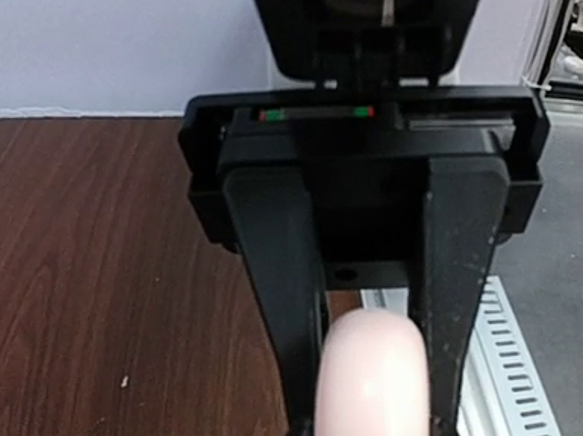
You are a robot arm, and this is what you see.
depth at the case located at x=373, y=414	8.0 centimeters
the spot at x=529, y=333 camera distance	38.5 centimeters
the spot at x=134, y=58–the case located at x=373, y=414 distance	63.8 centimeters
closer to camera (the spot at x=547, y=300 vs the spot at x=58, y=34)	the spot at x=547, y=300
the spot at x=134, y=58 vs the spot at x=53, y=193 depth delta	12.3 centimeters
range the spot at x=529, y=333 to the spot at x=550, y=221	16.1 centimeters
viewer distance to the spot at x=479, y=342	38.1 centimeters
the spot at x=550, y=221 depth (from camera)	49.1 centimeters
